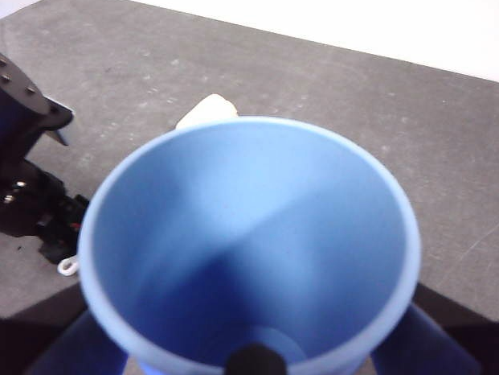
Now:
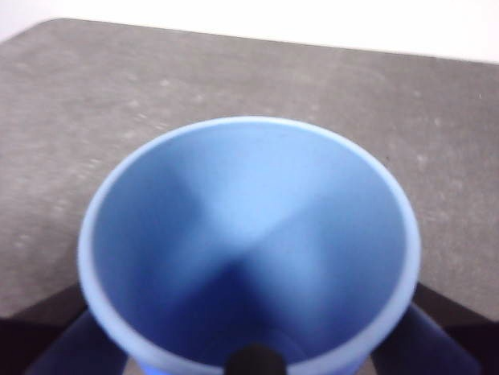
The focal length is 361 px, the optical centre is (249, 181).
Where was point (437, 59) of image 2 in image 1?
[414, 65]
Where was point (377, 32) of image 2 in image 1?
[365, 36]
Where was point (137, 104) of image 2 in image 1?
[150, 78]
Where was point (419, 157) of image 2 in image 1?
[383, 147]
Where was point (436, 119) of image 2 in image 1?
[403, 117]
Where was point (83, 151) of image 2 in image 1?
[103, 115]
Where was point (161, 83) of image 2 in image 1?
[172, 62]
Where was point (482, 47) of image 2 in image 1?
[452, 59]
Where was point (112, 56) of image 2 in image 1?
[128, 32]
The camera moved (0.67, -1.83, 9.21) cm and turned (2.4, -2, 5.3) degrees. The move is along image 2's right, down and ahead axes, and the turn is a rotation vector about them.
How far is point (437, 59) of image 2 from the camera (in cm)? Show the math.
Match in image 1: (414, 65)
Lens distortion: small
Without the rotation = (414, 65) rotated by (-2.4, 2, -5.3) degrees = (416, 64)
Parallax in x = 416 − 437 = -21 px
Pixels from centre = 416 − 249 = 167 px
Depth = (focal length × move right − pixels from centre × move ahead) ÷ parallax = (361 × 0.67 − 167 × 9.21) ÷ (-21) = (241.87 − 1538.07) ÷ (-21) = -1296.2 ÷ (-21) = 61.7 cm
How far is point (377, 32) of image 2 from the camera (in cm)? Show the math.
Match in image 1: (365, 36)
Lens distortion: small
Without the rotation = (365, 36) rotated by (-2.4, 2, -5.3) degrees = (364, 41)
Parallax in x = 364 − 377 = -13 px
Pixels from centre = 364 − 249 = 115 px
Depth = (focal length × move right − pixels from centre × move ahead) ÷ parallax = (361 × 0.67 − 115 × 9.21) ÷ (-13) = (241.87 − 1059.15) ÷ (-13) = -817.28 ÷ (-13) = 62.9 cm
